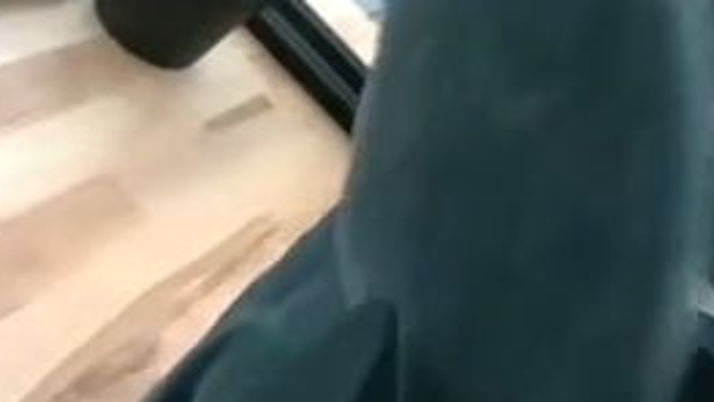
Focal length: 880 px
Q: i need the depth for pixel <443, 6>
Answer in a sentence.
A: I'd estimate 10.2 centimetres.
Q: Using depth, how far is pixel <12, 71> from the hat at <538, 161>? Answer in a sentence.
A: That's roughly 50.9 centimetres.
Q: Let me know the depth of the hat at <538, 161>. Answer in a sentence.
A: The hat at <538, 161> sits about 9.5 centimetres away.
Q: Quick one: pixel <12, 71> nearer the lens than pixel <188, 85>?
A: yes
Q: From this vantage point, how far off is pixel <305, 150>? Answer in a sentence.
A: The camera is 68.5 centimetres from pixel <305, 150>.
Q: Who is nearer to the camera, pixel <134, 9> or pixel <441, 131>? Answer in a sentence.
A: Pixel <441, 131> is closer.
Q: Would pixel <123, 297> be more than 70 centimetres from the camera in this shot?
A: no
Q: Checking: how far is pixel <188, 85> from pixel <441, 131>? Tell me briefly.
A: Looks like 56.5 centimetres.
